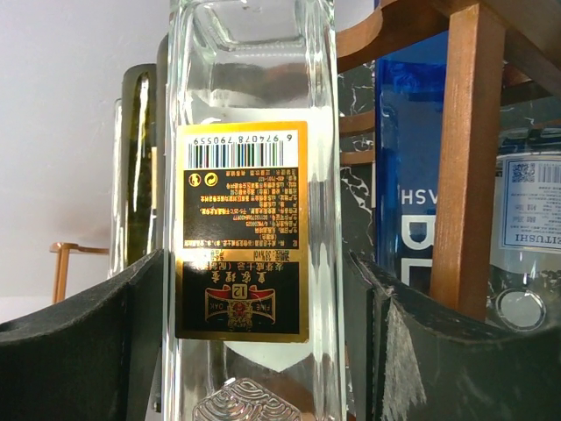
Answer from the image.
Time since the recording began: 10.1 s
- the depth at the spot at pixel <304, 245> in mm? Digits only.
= 123
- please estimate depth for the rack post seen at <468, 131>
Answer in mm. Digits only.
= 138
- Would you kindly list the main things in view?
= Several bottles, a wooden rack, black gripper fingers
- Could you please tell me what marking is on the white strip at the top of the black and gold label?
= It has a barcode of black vertical lines with upside-down digits above it.
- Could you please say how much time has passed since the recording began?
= 10.1 seconds have passed since the recording began.
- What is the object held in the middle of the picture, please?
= A clear glass bottle
